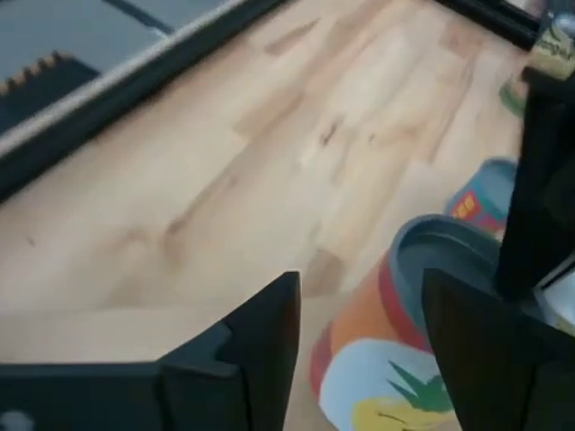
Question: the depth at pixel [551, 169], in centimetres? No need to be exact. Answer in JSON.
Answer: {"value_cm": 12}

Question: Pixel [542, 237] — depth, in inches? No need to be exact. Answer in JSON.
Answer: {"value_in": 5}

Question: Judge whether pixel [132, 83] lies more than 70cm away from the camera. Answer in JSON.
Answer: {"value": false}

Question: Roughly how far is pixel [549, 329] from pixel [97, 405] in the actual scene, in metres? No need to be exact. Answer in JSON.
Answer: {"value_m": 0.07}

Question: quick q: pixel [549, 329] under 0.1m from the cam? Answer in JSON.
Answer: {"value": true}

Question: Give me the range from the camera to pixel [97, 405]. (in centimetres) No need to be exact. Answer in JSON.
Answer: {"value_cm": 4}

